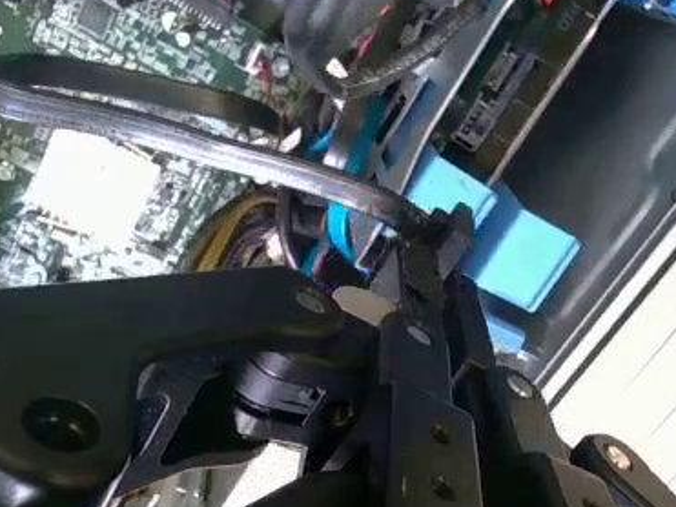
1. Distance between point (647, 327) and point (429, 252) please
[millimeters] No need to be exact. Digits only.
90
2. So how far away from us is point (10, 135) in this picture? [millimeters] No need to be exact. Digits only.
320
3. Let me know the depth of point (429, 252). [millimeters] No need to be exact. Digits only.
154
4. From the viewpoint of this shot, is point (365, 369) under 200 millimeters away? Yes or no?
yes
